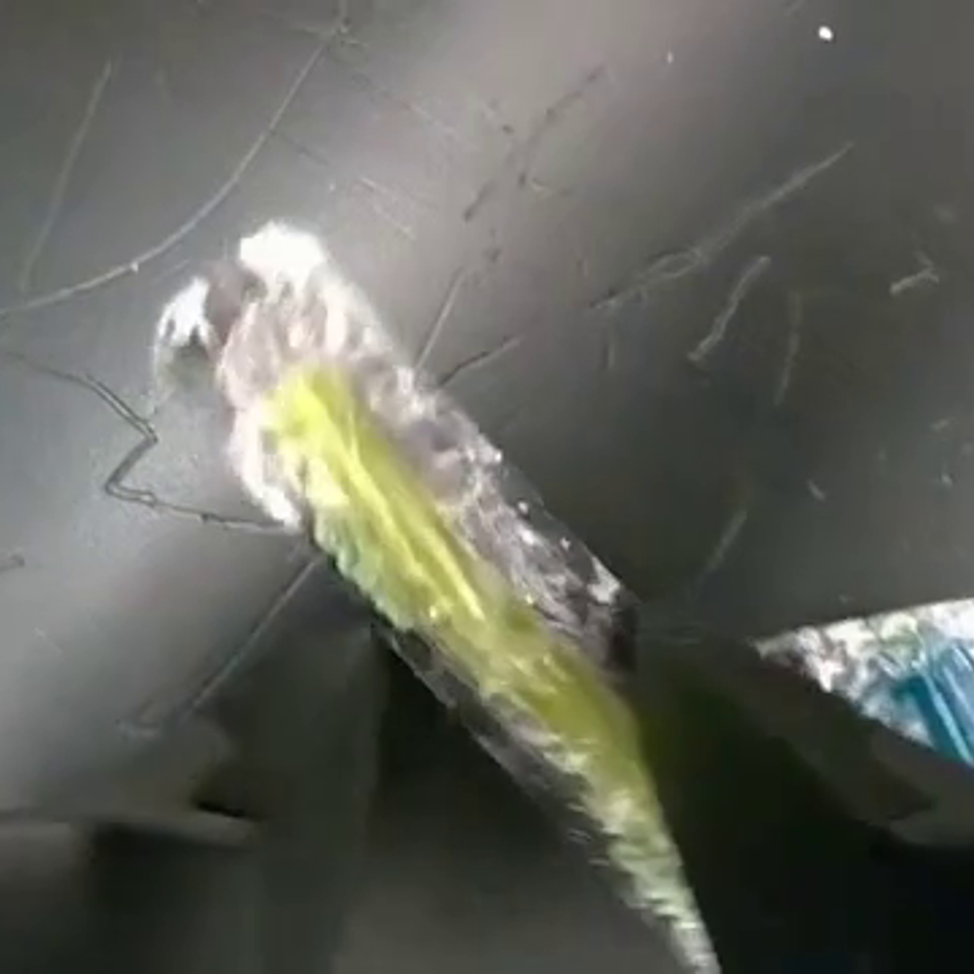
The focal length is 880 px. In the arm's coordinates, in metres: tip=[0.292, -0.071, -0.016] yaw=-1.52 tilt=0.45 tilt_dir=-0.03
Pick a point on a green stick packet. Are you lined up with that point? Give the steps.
Green stick packet: pixel (442, 585)
Where the gripper would land: (503, 648)
Gap right in the image ≈ -0.009 m
Gap up in the image ≈ 0.007 m
Image right, in the arm's axes = (cos(yaw), sin(yaw)) = (cos(-1.52), sin(-1.52)) = (0.051, -0.999)
Image up, in the arm's axes = (-sin(yaw), cos(yaw)) = (0.999, 0.051)
Move = gap right × image right + gap up × image up = -0.009 × (0.051, -0.999) + 0.007 × (0.999, 0.051) = (0.007, 0.009) m
New position = tip + move = (0.292, -0.071) + (0.007, 0.009) = (0.299, -0.062) m
Distance to move = √(0.007² + 0.009²) = 0.011 m
Lined up (within 0.02 m)? 0.011 < 0.02, so yes
